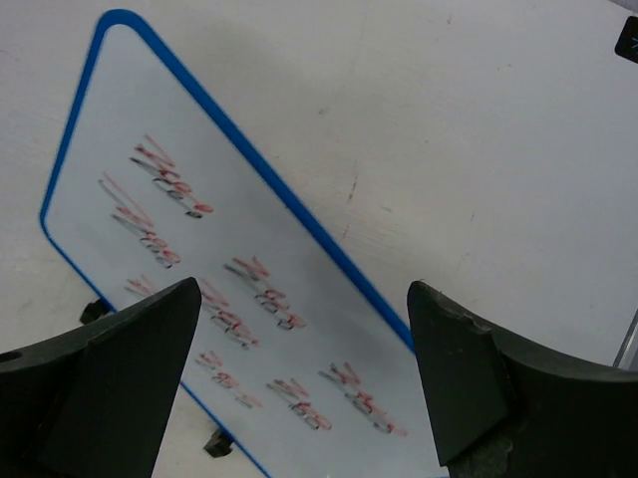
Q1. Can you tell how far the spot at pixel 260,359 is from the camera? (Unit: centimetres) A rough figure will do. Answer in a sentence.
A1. The spot at pixel 260,359 is at a depth of 25cm.

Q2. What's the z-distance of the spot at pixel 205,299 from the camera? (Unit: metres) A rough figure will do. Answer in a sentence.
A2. The camera is separated from the spot at pixel 205,299 by 0.24m.

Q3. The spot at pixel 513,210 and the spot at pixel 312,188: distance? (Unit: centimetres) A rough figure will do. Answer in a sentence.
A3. The distance from the spot at pixel 513,210 to the spot at pixel 312,188 is 18cm.

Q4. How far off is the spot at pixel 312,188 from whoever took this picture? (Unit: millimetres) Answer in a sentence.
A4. Along the camera's viewing axis, the spot at pixel 312,188 is 330mm out.

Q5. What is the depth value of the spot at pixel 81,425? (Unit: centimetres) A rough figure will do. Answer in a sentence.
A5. Relative to the camera, the spot at pixel 81,425 sits at a depth of 8cm.

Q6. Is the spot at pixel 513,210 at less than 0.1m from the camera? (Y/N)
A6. N.

